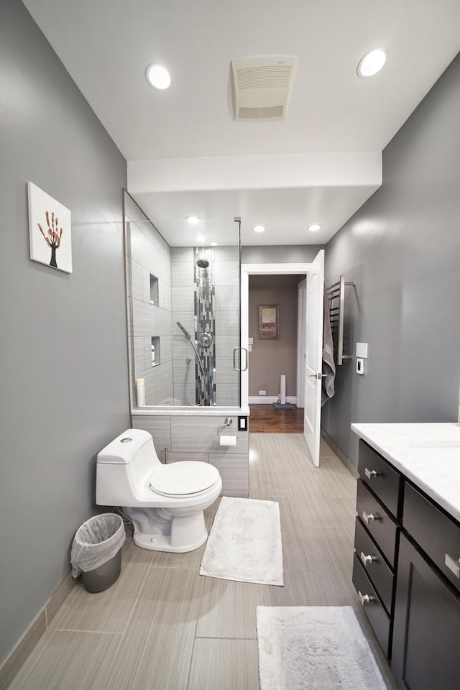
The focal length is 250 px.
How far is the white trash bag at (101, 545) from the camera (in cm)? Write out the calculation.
Edges: (70, 561), (124, 526)
Real size ≈ 33.4 cm
Apparent size = sqrt((124 - 70)^2 + (561 - 526)^2) = 64 px
Depth = focal length * real size / apparent size = 250 * 33.4 / 64 = 130.5 cm
